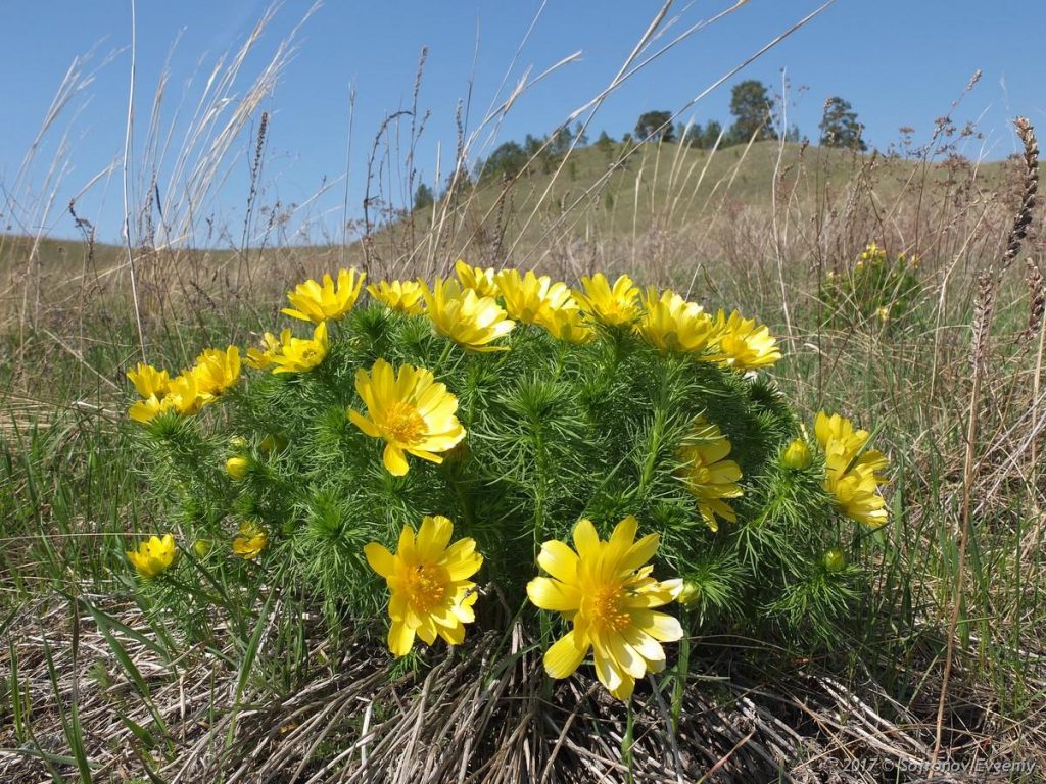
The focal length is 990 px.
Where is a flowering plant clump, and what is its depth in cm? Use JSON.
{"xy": [510, 471], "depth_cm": 42.4}
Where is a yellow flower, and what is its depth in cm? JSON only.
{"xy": [606, 604], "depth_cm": 38.8}
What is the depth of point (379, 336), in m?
0.474
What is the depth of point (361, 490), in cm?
43.4
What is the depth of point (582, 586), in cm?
38.6
